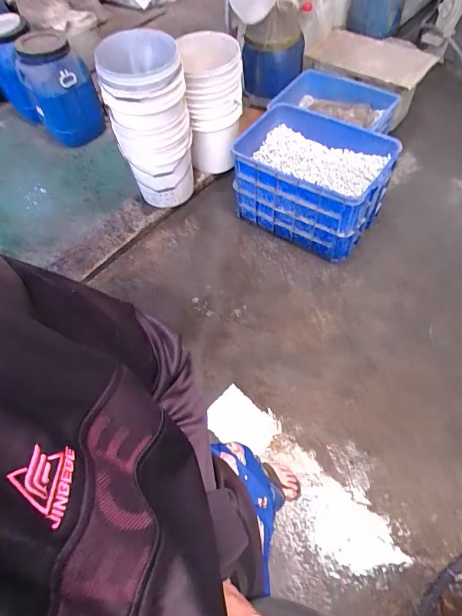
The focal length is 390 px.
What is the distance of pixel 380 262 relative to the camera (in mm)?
1687

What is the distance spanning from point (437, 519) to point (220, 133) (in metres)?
1.721

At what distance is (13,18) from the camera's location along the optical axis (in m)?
2.008

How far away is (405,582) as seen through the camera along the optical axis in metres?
1.126

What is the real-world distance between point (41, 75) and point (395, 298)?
2.069 metres

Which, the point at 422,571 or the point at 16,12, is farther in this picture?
the point at 16,12

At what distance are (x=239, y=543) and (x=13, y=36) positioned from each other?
260.7 centimetres

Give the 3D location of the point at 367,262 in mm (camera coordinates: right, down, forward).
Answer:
(599, -200, 1696)

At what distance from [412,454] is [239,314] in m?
0.834

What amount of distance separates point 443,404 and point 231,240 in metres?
1.173

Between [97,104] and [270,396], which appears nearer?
[270,396]

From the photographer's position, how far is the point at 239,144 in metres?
1.780

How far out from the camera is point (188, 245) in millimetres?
1876

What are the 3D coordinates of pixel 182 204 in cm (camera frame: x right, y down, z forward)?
(-24.2, -51.4, 192.1)

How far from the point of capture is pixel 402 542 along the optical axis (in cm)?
117.2

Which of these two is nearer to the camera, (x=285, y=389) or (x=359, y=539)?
(x=359, y=539)

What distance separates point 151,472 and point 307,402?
1254mm

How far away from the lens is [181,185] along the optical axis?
70.58 inches

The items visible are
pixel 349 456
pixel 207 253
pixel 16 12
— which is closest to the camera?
pixel 349 456

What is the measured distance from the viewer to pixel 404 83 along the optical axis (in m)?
1.958

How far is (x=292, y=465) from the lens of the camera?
130.0 cm

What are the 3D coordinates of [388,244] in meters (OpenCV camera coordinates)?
(0.694, -0.282, 1.702)

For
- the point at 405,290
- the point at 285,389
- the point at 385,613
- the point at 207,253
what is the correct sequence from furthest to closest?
the point at 207,253 > the point at 405,290 > the point at 285,389 > the point at 385,613
